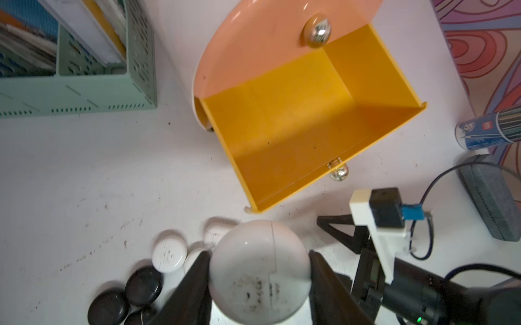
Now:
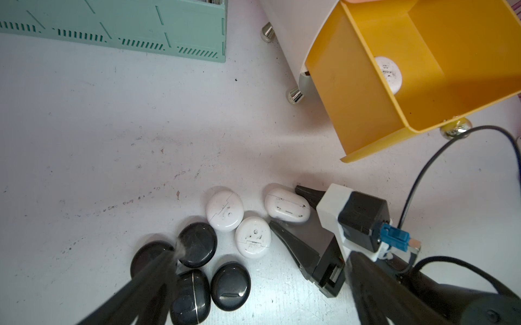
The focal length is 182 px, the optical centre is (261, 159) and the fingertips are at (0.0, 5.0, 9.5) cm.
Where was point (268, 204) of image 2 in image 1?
[205, 240]
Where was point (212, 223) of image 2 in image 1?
[156, 265]
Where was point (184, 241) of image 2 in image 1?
[131, 286]
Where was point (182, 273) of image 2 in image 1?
[134, 312]
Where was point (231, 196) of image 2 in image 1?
[172, 239]
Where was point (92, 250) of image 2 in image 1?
[55, 305]
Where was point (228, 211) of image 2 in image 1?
[170, 253]
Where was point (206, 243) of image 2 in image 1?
[151, 284]
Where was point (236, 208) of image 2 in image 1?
[177, 250]
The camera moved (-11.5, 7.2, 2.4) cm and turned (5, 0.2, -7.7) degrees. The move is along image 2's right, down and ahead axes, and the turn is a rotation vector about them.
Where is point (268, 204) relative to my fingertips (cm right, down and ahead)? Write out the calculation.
In image 1: (205, 240)
Lens distortion: small
Corrected for the turn = (205, 240) rotated by (-5, -0.2, 7.7) degrees = (190, 251)
Disparity in x = 190 - 268 = -78 px
Pixels from centre = 190 - 261 = -71 px
Depth = (focal length · move right - pixels from centre · move ahead) / disparity = (182 · (-11.5) - (-71) · 2.4) / (-78) = (-2093 - (-170.4)) / (-78) = -1922.6 / (-78) = 24.6 cm
Right of the camera ≈ 1.0 cm
Down from the camera ≈ 5.7 cm
From the fingertips = (right, down, depth) - fingertips = (1.0, 5.7, 24.6) - (0.0, 5.0, 9.5) = (1.0, 0.7, 15.1) cm
If I closed now, would that point be between the fingertips? no
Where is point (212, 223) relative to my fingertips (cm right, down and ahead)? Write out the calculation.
In image 1: (156, 265)
Lens distortion: small
Corrected for the turn = (156, 265) rotated by (-5, -0.2, 7.7) degrees = (134, 271)
Disparity in x = 134 - 212 = -78 px
Pixels from centre = 134 - 261 = -127 px
Depth = (focal length · move right - pixels from centre · move ahead) / disparity = (182 · (-11.5) - (-127) · 2.4) / (-78) = (-2093 - (-304.8)) / (-78) = -1788.2 / (-78) = 22.9 cm
Right of the camera ≈ -6.1 cm
Down from the camera ≈ 7.4 cm
From the fingertips = (right, down, depth) - fingertips = (-6.1, 7.4, 22.9) - (0.0, 5.0, 9.5) = (-6.1, 2.4, 13.4) cm
If I closed now, would that point be between the fingertips? no
